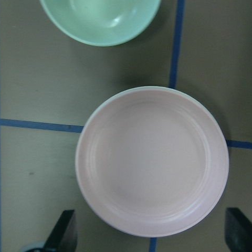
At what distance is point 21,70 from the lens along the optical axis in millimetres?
338

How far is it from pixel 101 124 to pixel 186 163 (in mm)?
132

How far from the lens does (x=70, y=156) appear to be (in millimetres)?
362

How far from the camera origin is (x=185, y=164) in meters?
0.347

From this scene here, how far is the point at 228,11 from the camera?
313 millimetres

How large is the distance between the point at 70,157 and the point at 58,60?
13.7 cm

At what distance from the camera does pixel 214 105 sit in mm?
341

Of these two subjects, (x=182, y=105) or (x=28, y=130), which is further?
(x=28, y=130)

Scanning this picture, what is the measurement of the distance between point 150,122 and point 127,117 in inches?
1.28

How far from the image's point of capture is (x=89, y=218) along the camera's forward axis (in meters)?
0.383

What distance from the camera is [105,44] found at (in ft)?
0.981

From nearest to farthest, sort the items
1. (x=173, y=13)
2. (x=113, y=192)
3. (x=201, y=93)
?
(x=173, y=13) < (x=201, y=93) < (x=113, y=192)

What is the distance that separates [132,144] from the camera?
1.133 feet

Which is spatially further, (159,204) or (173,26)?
(159,204)

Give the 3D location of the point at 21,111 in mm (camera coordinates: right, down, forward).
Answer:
(-148, -20, 350)

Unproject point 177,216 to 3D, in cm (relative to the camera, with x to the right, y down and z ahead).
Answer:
(7.5, 13.1, 35.5)

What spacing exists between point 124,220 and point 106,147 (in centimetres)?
11.3
